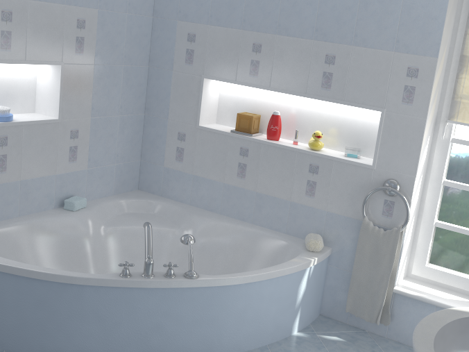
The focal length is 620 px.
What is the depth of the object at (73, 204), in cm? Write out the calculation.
Opposite edges: (64, 203), (86, 203)
Physical size ≈ 14.2 cm
Size in the image = 86 - 64 = 22 px
Distance from the camera = focal length * physical size / size in the image = 620 * 14.2 / 22 = 400.2 cm
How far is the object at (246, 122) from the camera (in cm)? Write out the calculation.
Opposite edges: (235, 123), (259, 123)
Physical size ≈ 15.8 cm
Size in the image = 259 - 235 = 24 px
Distance from the camera = focal length * physical size / size in the image = 620 * 15.8 / 24 = 408.2 cm
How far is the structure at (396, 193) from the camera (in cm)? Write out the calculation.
Opposite edges: (364, 200), (409, 217)
Physical size ≈ 28.2 cm
Size in the image = sqrt((409 - 364)^2 + (217 - 200)^2) = 48 px
Distance from the camera = focal length * physical size / size in the image = 620 * 28.2 / 48 = 364.2 cm
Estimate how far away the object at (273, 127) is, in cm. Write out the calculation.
Opposite edges: (277, 110), (272, 140)
Physical size ≈ 19.2 cm
Size in the image = sqrt((277 - 272)^2 + (140 - 110)^2) = 30 px
Distance from the camera = focal length * physical size / size in the image = 620 * 19.2 / 30 = 396.8 cm
